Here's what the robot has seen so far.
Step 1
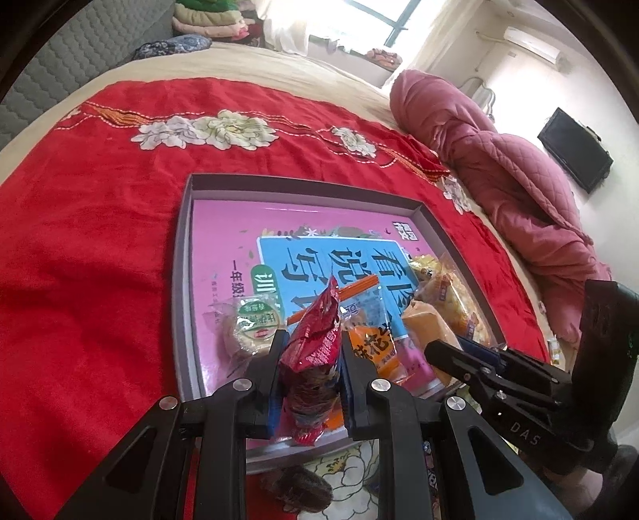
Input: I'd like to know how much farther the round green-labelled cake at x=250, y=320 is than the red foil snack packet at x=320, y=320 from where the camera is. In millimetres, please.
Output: 45
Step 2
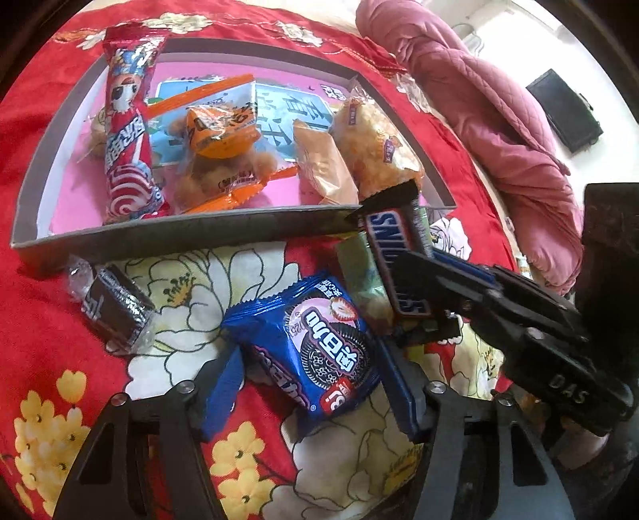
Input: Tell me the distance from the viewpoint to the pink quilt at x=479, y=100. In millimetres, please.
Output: 440
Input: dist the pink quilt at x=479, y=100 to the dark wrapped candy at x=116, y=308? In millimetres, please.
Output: 819
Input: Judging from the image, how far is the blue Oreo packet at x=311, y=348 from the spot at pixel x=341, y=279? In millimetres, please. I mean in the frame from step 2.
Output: 50
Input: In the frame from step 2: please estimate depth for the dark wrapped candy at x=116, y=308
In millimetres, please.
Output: 69
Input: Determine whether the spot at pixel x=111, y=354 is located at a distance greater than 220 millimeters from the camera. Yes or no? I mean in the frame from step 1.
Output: no
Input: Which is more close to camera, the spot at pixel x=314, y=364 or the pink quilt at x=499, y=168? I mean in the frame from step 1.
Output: spot at pixel x=314, y=364
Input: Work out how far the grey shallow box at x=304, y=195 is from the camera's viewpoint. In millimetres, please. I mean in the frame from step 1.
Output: 253
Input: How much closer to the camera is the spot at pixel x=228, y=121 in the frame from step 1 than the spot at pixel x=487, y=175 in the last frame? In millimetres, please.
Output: 186
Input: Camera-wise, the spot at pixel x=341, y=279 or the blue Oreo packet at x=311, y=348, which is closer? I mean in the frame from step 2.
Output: blue Oreo packet at x=311, y=348
